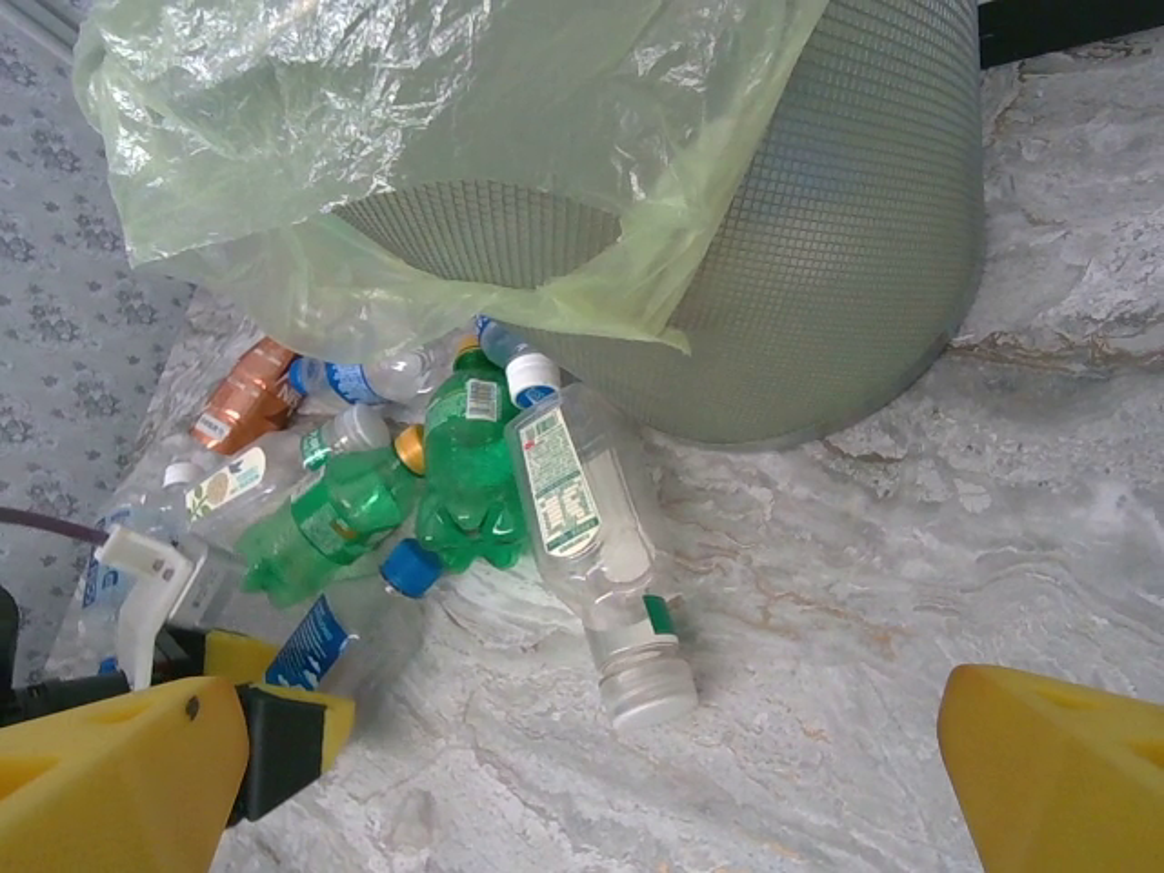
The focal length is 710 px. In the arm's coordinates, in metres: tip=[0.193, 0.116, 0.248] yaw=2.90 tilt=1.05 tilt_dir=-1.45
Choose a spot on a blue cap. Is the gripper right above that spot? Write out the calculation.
Blue cap: pixel (410, 568)
Spot straight below the gripper: (920, 774)
Error right in the image ≈ -0.227 m
Error up in the image ≈ 0.110 m
Image right, in the arm's axes = (cos(yaw), sin(yaw)) = (cos(2.90), sin(2.90)) = (-0.971, 0.239)
Image up, in the arm's axes = (-sin(yaw), cos(yaw)) = (-0.239, -0.971)
Move = error right × image right + error up × image up = -0.227 × (-0.971, 0.239) + 0.110 × (-0.239, -0.971) = (0.194, -0.161) m
Goal = tip + move = (0.193, 0.116) + (0.194, -0.161) = (0.387, -0.045) m
Distance to move = √(0.194² + (-0.161)²) = 0.252 m
Lined up (within 0.02 m)? 0.252 ≥ 0.02, so no
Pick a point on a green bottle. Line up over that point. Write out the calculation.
Green bottle: pixel (361, 499)
Spot straight below the gripper: (920, 774)
Error right in the image ≈ -0.282 m
Error up in the image ≈ 0.167 m
Image right, in the arm's axes = (cos(yaw), sin(yaw)) = (cos(2.90), sin(2.90)) = (-0.971, 0.239)
Image up, in the arm's axes = (-sin(yaw), cos(yaw)) = (-0.239, -0.971)
Move = error right × image right + error up × image up = -0.282 × (-0.971, 0.239) + 0.167 × (-0.239, -0.971) = (0.234, -0.230) m
Goal = tip + move = (0.193, 0.116) + (0.234, -0.230) = (0.427, -0.114) m
Distance to move = √(0.234² + (-0.230)²) = 0.328 m
Already lined up (within 0.02 m)? 0.328 ≥ 0.02, so no
